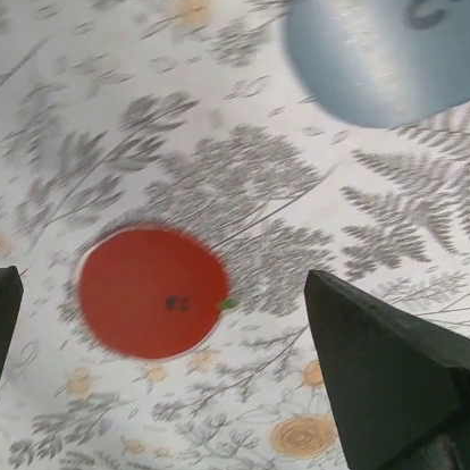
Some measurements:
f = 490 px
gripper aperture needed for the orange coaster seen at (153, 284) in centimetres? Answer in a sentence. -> The orange coaster seen at (153, 284) measures 7.7 cm across.
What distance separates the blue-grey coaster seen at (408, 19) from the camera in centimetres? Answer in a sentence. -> The blue-grey coaster seen at (408, 19) sits 18.5 cm from the camera.
